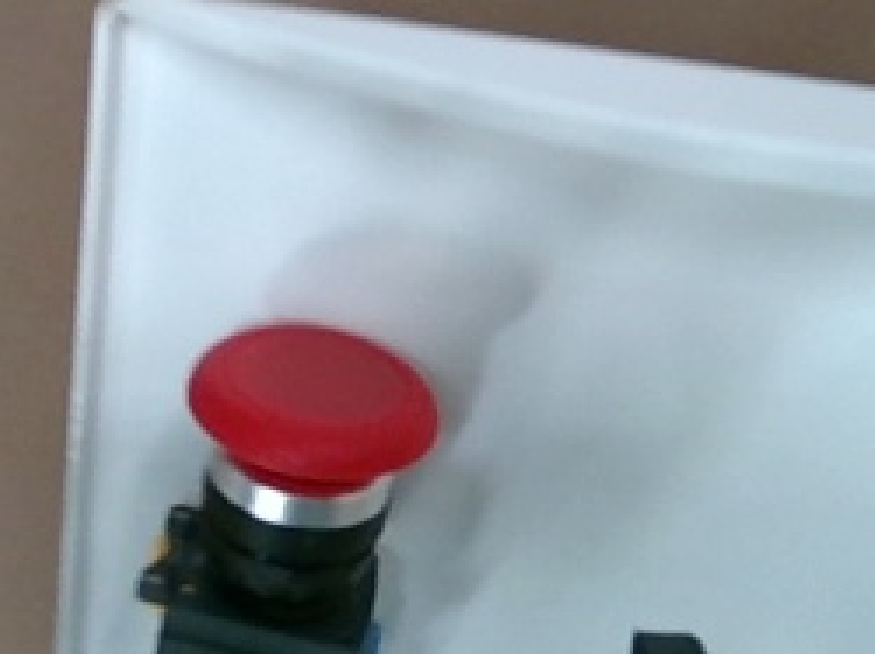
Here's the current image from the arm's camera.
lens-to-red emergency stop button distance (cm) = 20
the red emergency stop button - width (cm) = 4
